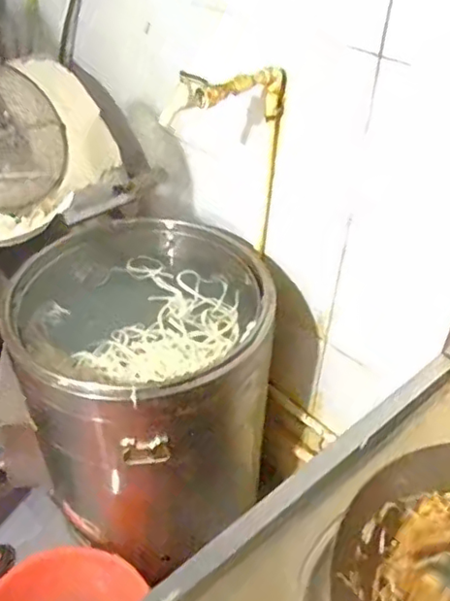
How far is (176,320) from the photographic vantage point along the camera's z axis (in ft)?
4.023

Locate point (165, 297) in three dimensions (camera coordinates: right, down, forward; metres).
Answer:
(-0.130, -0.006, 1.285)

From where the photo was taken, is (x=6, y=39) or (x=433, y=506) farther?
(x=6, y=39)

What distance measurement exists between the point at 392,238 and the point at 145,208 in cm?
63.4

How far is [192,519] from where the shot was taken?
1.287 metres

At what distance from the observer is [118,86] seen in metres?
1.499

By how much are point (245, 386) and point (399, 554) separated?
18.32 inches

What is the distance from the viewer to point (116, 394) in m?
0.999

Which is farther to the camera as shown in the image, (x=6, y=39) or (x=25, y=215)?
(x=6, y=39)

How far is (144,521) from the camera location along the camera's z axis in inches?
49.69

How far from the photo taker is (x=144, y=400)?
0.975 m

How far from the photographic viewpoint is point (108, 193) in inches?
55.83

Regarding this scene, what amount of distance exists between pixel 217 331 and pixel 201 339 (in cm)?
3.7

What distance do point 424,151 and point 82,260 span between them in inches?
29.07

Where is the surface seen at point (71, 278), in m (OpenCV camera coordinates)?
(-0.351, -0.051, 1.339)

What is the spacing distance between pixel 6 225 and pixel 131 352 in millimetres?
352

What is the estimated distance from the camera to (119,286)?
52.01 inches

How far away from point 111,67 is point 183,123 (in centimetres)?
26.5

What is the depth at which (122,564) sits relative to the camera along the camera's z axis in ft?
3.936

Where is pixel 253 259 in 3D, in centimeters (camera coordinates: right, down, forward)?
(5.6, -8.1, 120.6)

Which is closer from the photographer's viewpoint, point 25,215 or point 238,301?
point 25,215

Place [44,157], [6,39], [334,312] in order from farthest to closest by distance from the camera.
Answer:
1. [6,39]
2. [334,312]
3. [44,157]

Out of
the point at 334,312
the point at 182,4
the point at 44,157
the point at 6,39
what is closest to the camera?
the point at 44,157
